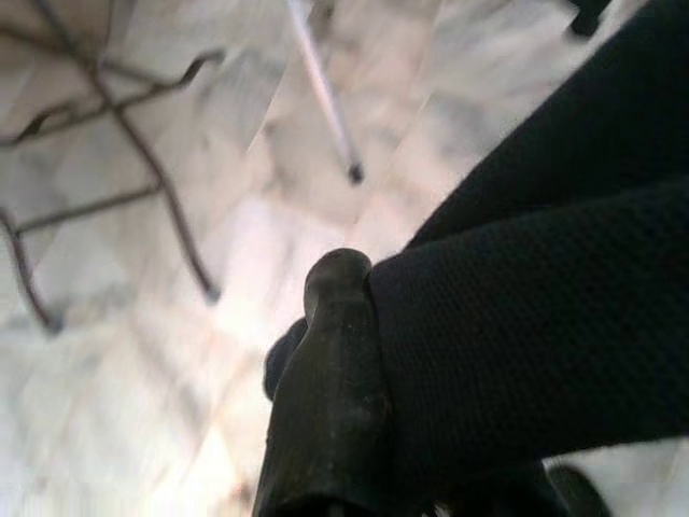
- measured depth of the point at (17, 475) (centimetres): 84.9
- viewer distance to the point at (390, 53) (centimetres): 89.8
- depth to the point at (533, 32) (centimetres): 84.0
